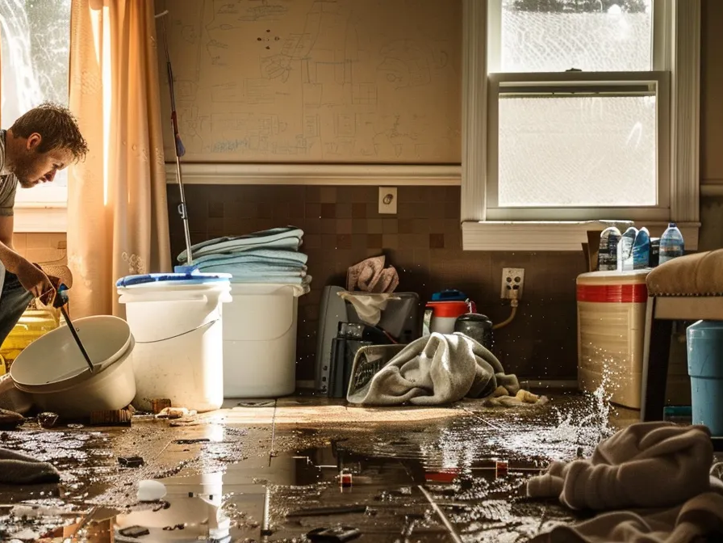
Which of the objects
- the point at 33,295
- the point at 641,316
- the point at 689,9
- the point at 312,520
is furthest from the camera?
the point at 689,9

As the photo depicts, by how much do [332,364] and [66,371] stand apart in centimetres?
108

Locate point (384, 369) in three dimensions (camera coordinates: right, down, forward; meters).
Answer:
(0.08, 0.35, 3.57)

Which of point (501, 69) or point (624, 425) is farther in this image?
point (501, 69)

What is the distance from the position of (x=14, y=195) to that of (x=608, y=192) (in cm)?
244

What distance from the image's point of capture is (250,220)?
4184 mm

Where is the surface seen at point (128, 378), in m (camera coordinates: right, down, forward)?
(-0.72, 0.33, 3.07)

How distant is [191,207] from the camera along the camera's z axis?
4.17 meters

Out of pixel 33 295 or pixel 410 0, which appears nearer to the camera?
pixel 33 295

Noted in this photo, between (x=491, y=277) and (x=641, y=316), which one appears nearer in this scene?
(x=641, y=316)

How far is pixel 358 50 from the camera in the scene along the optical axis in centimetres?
421

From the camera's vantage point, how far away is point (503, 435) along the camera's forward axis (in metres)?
2.67

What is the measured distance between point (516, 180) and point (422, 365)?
1099 mm

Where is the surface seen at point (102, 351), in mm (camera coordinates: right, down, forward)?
(-853, 265, 3278)

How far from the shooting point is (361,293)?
400 cm

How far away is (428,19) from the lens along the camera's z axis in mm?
4242

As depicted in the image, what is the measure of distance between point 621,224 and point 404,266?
0.90 meters

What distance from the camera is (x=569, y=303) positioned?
428 centimetres

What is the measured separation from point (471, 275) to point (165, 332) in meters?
1.48

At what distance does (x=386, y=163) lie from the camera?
423cm

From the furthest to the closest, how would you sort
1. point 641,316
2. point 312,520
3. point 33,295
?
1. point 641,316
2. point 33,295
3. point 312,520

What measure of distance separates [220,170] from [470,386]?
1379 mm

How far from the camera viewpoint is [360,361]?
371cm
